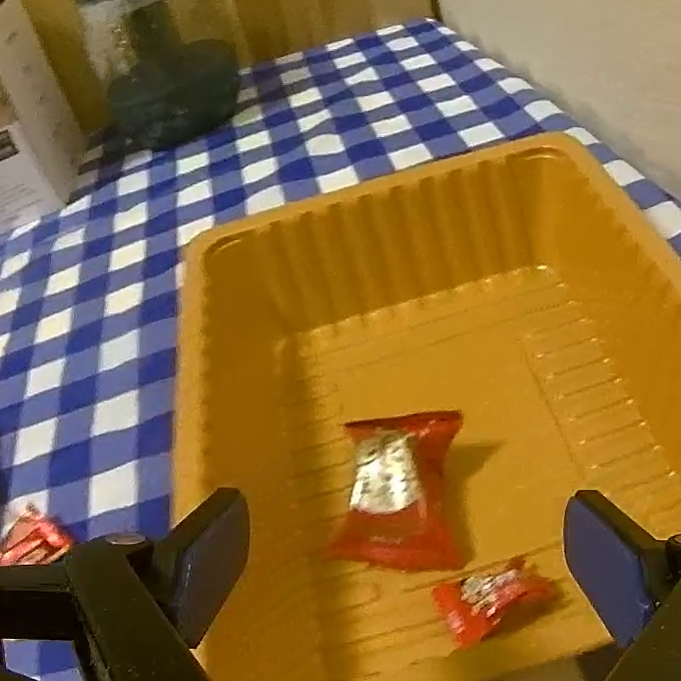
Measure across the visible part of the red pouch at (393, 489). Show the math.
Real size: about 6.2 cm
Endpoints: (393, 417), (395, 566)
Size in the image = sqrt((395 - 393)^2 + (566 - 417)^2) = 149 px
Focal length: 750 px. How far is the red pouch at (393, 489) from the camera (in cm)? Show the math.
Depth = focal length * real size / size in the image = 750 * 6.2 / 149 = 31.2 cm
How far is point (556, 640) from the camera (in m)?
0.192
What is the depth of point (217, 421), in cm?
30.1
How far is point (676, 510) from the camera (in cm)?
28.4
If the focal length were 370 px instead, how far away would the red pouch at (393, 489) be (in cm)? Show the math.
Depth = focal length * real size / size in the image = 370 * 6.2 / 149 = 15.4 cm
